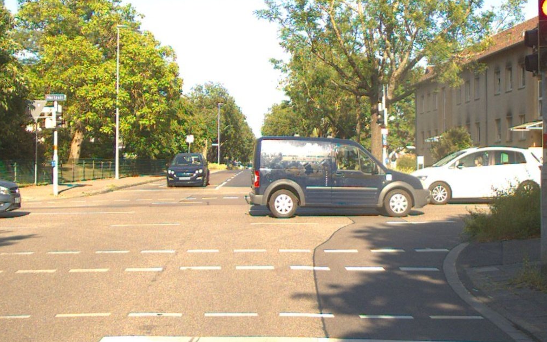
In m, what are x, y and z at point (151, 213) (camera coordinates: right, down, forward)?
(-3.00, 0.99, 21.68)

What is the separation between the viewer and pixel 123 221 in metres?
19.5

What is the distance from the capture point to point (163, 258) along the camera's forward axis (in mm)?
12532

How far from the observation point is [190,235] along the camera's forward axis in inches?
622

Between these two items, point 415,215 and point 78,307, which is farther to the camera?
point 415,215

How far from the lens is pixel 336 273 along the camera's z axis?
10.9 m

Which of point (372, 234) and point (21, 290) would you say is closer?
point (21, 290)

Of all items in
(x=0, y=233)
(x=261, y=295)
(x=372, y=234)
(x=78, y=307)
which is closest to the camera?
(x=78, y=307)

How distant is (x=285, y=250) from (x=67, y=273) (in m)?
3.56

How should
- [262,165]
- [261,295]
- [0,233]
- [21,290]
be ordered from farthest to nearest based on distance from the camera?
[262,165]
[0,233]
[21,290]
[261,295]

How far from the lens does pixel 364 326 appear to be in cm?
776

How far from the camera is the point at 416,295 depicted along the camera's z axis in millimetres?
9326

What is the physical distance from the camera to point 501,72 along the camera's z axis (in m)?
52.0

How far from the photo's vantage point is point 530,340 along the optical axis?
7304mm

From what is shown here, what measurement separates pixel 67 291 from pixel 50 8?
1845 inches

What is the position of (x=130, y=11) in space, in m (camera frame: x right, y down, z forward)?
(-9.27, -9.82, 56.44)

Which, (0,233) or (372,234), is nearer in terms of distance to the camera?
(372,234)

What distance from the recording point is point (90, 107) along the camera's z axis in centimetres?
5515

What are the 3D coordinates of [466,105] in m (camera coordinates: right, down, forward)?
(13.10, -4.23, 59.02)

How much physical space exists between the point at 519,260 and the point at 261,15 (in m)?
28.7

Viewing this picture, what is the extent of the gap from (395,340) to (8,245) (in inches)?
363

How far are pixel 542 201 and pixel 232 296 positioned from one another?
24.4ft

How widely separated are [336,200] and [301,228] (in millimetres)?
3424
